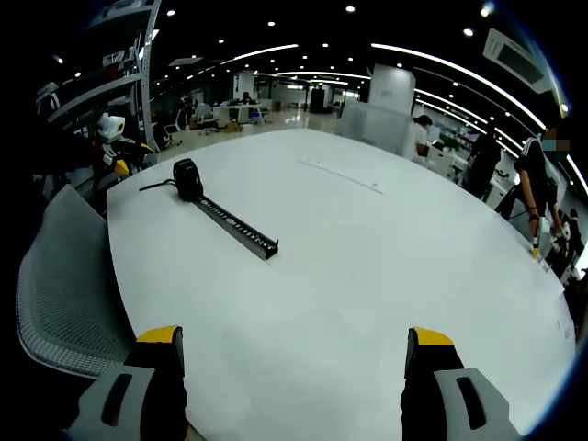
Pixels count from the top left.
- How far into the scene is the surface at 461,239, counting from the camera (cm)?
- About 36.4 centimetres from the camera.
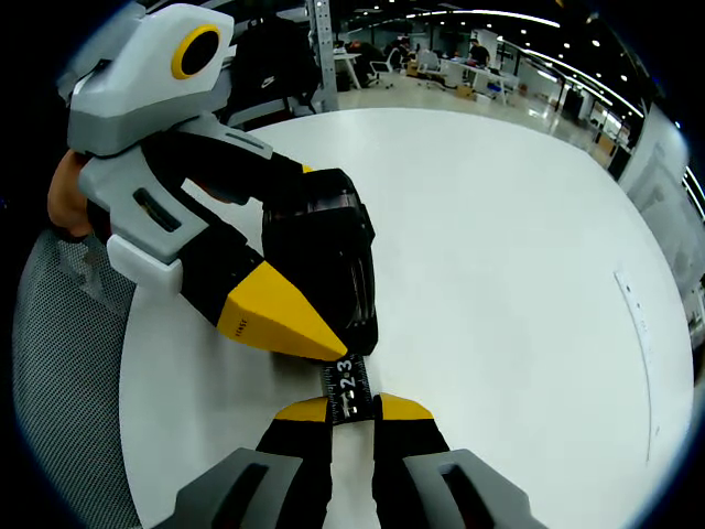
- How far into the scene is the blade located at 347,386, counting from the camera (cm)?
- About 10.6 centimetres from the camera.
